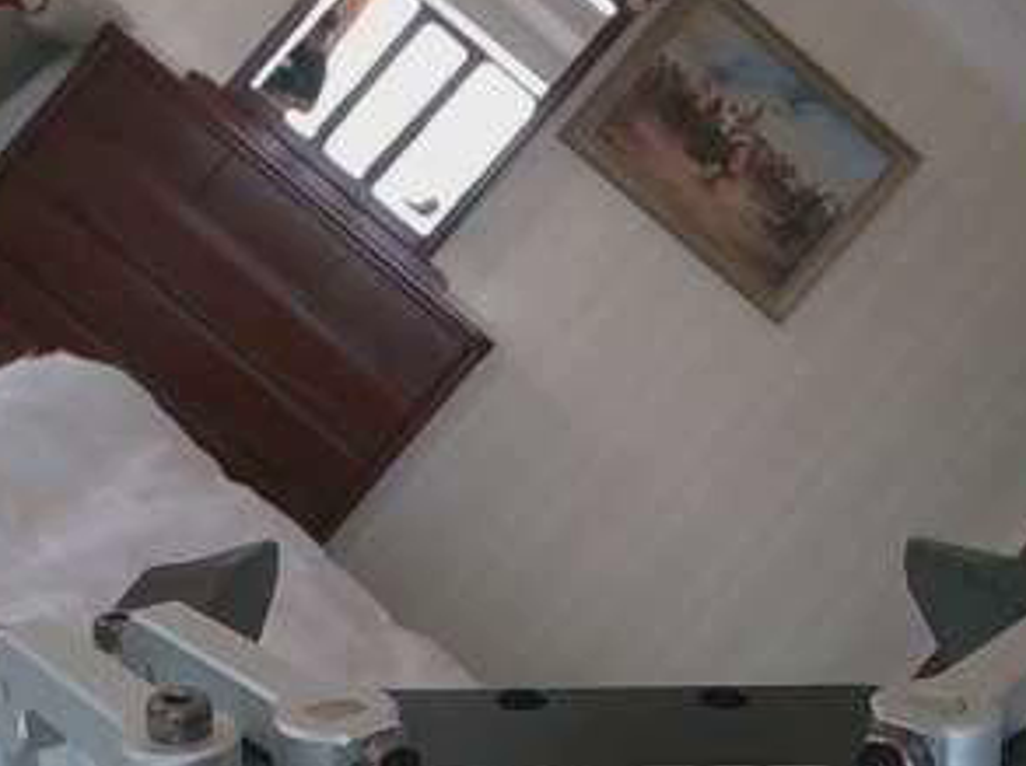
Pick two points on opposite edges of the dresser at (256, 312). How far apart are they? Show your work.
True size ≈ 115.3 cm
Edges: (29, 125), (410, 439)
Size in pixels = √((410 - 29)² + (439 - 125)²) = 494 px
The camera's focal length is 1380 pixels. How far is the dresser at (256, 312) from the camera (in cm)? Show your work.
Depth = focal length × true size / size in pixels = 1380 × 115.3 / 494 = 322.1 cm
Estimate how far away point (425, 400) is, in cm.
329.1
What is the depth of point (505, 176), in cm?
372.7
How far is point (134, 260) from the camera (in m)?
3.226
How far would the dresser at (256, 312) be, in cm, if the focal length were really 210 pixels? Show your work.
Depth = focal length × true size / size in pixels = 210 × 115.3 / 494 = 49.0 cm
